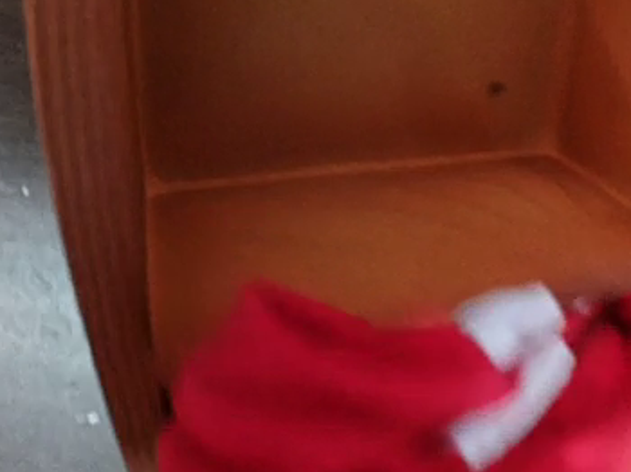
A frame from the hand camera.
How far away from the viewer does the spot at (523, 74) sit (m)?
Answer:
0.113 meters
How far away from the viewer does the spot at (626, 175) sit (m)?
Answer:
0.100 meters
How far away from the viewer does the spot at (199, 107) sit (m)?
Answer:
0.099 meters
